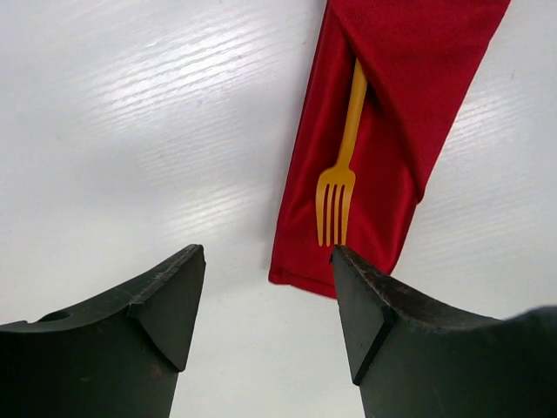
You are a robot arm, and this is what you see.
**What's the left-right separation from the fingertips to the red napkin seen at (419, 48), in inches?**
right: 2.9 in

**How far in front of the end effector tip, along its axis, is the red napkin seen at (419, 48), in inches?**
3.3 in

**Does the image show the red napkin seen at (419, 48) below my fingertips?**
no

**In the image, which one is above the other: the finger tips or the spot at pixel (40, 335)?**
the finger tips

